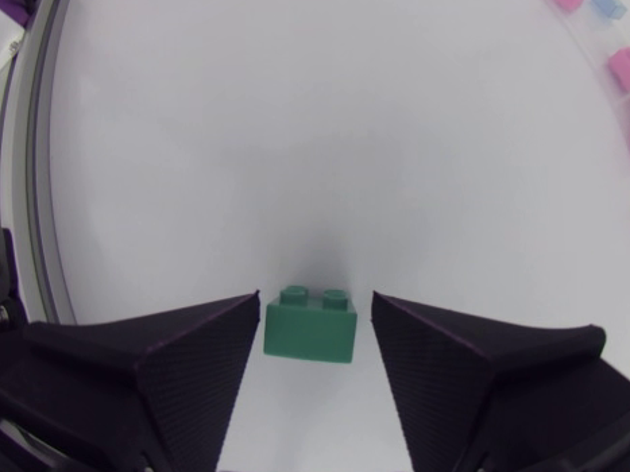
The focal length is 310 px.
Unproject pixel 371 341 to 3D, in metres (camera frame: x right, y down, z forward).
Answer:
(0.025, 0.048, 0.132)

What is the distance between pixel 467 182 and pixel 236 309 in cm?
11.6

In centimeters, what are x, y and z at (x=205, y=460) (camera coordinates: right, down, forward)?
(-3.4, 7.0, 7.2)

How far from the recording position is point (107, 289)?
0.463 feet

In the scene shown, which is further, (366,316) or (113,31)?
(113,31)

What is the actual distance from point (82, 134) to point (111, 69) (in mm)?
48

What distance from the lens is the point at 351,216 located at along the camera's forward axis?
136mm

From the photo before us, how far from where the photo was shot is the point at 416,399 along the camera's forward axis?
0.077m

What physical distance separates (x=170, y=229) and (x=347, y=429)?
13.2 cm

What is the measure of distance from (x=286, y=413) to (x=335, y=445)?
3.1cm

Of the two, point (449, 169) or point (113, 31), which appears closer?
point (449, 169)

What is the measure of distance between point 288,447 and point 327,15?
23.6 cm

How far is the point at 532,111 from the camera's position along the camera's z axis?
0.434 feet

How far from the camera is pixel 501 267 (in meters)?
0.130

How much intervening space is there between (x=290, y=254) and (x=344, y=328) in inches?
1.73

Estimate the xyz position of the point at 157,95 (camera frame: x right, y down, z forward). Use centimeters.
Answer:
(-9.1, -8.0, 14.6)

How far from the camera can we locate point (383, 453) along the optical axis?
12.7cm

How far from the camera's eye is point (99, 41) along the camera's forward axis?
0.155 m

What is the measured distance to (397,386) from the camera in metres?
0.092

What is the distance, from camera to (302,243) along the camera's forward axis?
0.136m
